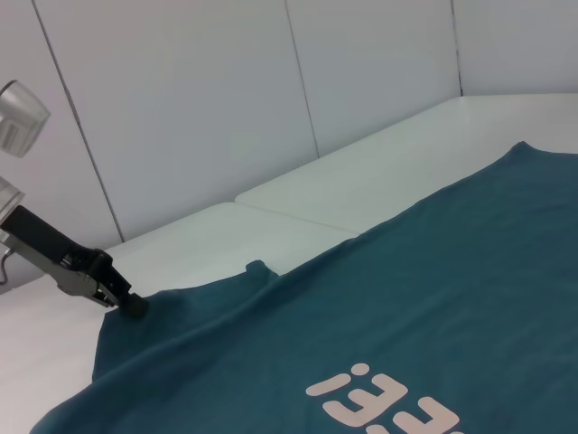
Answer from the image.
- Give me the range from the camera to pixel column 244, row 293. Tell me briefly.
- The depth is 22.3 in.
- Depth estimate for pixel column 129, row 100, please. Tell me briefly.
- Close to 31.7 in.
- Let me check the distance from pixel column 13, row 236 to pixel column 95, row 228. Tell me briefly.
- They're about 12.7 in apart.
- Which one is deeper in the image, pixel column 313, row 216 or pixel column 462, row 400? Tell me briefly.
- That would be pixel column 313, row 216.
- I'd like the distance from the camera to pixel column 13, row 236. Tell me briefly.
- It's 19.8 in away.
